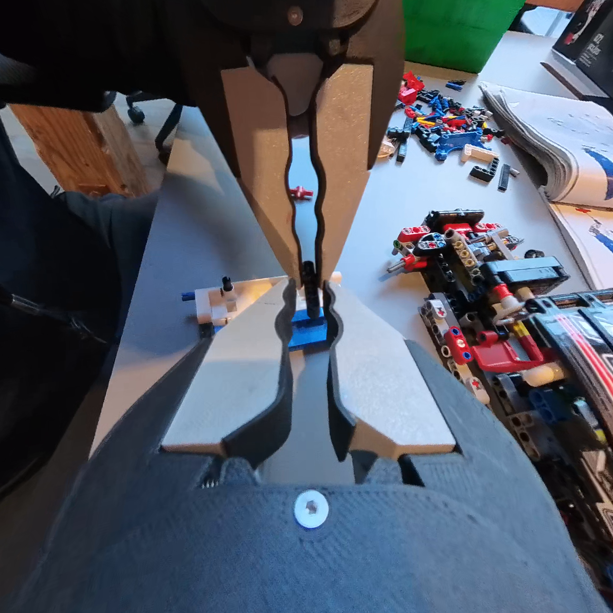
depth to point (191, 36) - 0.116 m
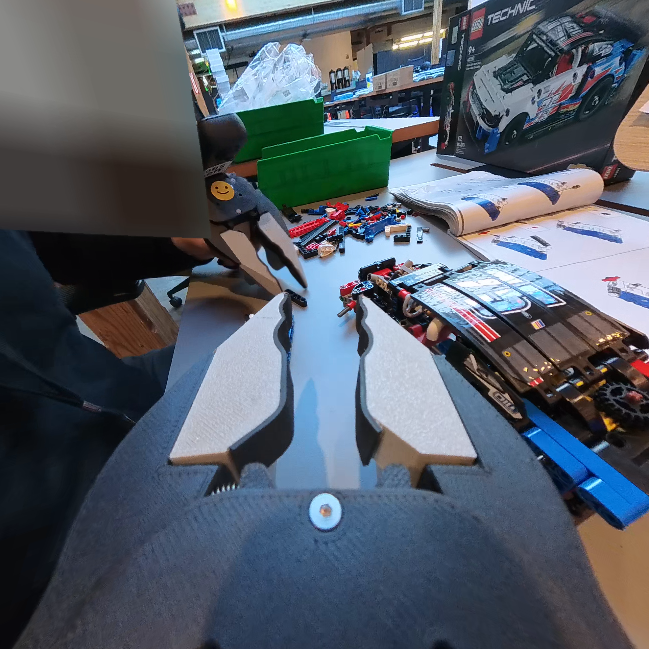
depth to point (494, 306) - 0.157 m
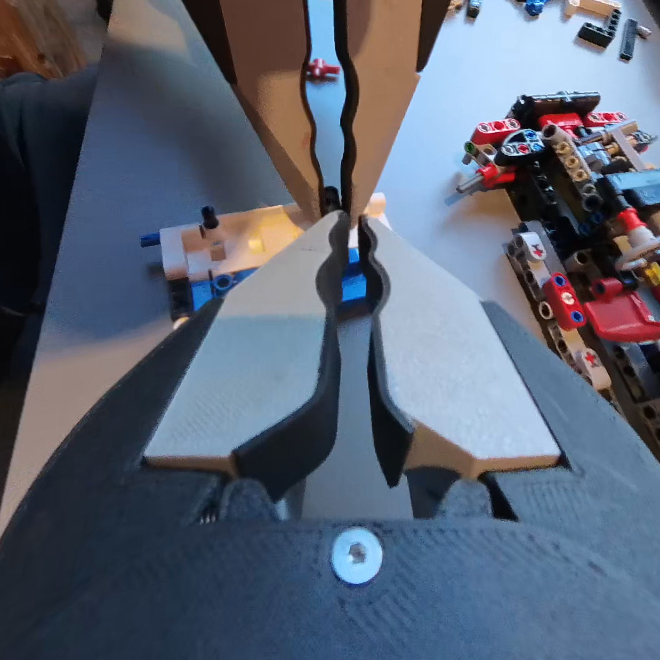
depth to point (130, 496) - 0.066 m
